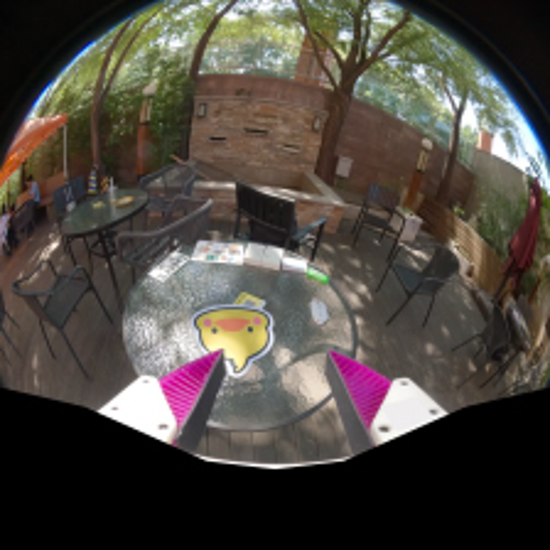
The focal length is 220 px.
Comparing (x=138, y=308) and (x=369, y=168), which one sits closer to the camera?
(x=138, y=308)

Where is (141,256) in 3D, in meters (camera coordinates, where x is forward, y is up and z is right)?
(1.275, 0.123, -0.928)

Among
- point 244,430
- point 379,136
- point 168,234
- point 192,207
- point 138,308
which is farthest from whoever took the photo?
point 379,136

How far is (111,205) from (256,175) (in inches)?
132.68

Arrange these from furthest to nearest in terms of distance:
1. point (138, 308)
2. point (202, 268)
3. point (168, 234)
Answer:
point (168, 234) → point (202, 268) → point (138, 308)

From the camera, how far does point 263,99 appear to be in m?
3.06

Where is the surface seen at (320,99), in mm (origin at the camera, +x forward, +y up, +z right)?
(3210, 3589, 925)

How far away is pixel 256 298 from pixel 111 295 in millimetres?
1520

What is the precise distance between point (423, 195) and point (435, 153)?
4.365ft

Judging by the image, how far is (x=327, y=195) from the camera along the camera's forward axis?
293.9 cm

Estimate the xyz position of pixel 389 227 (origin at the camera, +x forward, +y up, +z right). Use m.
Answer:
(2.540, 0.631, 1.521)

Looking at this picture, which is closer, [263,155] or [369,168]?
[263,155]

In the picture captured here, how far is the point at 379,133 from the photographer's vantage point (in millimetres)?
3712

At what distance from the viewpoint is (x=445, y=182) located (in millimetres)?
3934

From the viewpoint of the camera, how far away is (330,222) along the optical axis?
112.13 inches

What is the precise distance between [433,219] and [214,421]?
5.99 meters

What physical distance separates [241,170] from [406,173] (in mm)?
4105

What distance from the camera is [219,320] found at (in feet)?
2.02

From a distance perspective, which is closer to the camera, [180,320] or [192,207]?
[180,320]

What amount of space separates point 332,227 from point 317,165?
1.95 meters

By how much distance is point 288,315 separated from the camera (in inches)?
26.95

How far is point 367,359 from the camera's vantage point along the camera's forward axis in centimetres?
142.6

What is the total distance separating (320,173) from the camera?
13.286 ft
